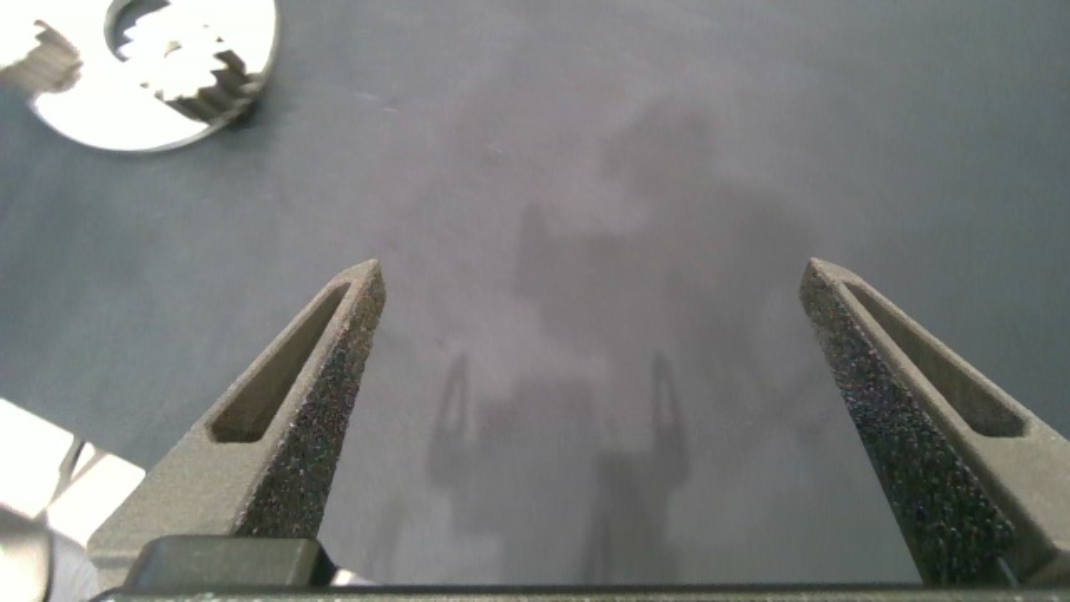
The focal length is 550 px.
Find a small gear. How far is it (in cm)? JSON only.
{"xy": [184, 64], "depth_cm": 26.9}
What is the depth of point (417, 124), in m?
0.302
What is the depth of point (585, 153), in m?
0.299
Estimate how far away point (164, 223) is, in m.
0.297
